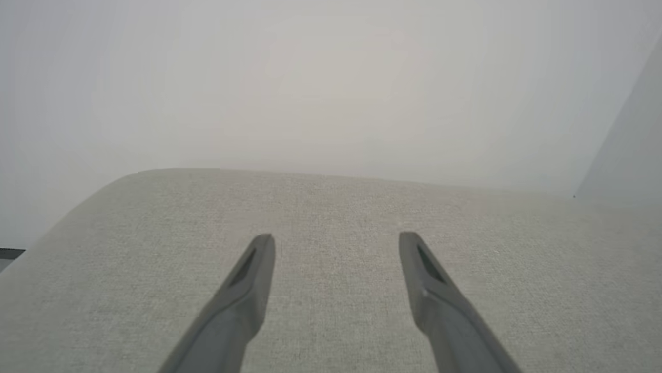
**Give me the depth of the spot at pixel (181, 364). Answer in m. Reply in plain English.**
In this image, the depth of the spot at pixel (181, 364) is roughly 0.061 metres.

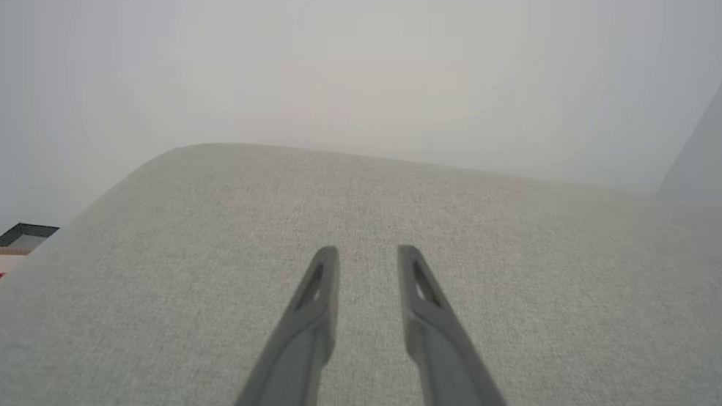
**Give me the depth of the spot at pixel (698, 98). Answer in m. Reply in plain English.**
In this image, the depth of the spot at pixel (698, 98) is roughly 0.605 metres.

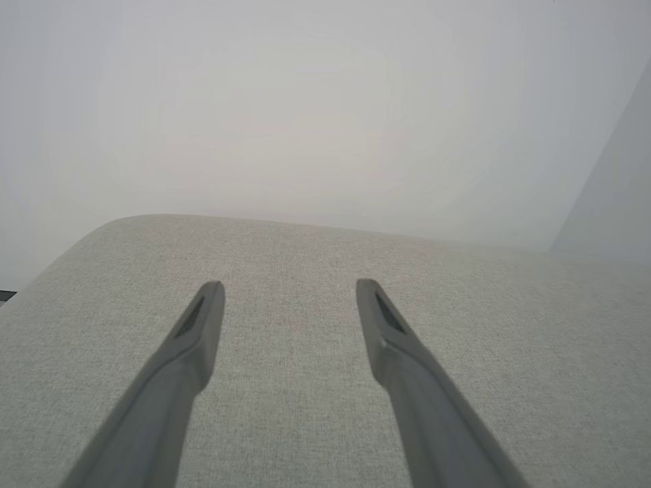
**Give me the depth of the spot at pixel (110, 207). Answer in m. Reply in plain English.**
In this image, the depth of the spot at pixel (110, 207) is roughly 0.662 metres.

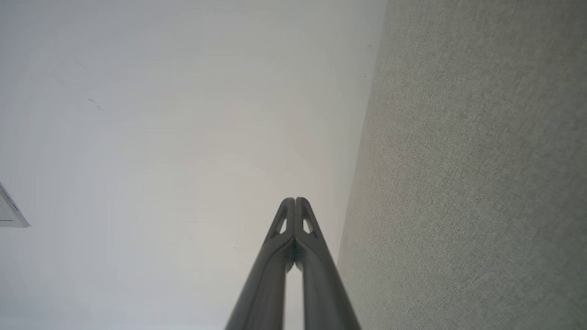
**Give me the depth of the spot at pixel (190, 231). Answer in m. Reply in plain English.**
In this image, the depth of the spot at pixel (190, 231) is roughly 0.751 metres.

